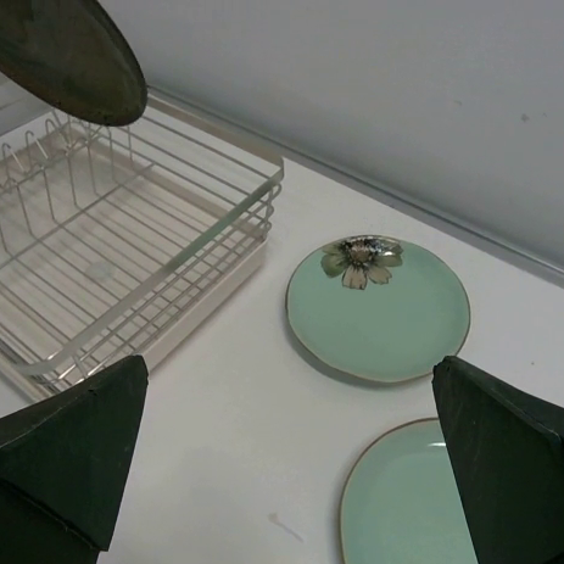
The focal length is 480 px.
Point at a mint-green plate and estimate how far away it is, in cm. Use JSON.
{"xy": [378, 307], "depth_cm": 53.2}
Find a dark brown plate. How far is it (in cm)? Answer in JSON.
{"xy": [83, 61], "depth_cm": 44.7}
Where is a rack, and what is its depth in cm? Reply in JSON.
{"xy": [72, 244], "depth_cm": 57.0}
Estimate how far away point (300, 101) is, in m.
0.720
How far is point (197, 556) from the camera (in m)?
0.381
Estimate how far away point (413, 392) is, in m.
0.472
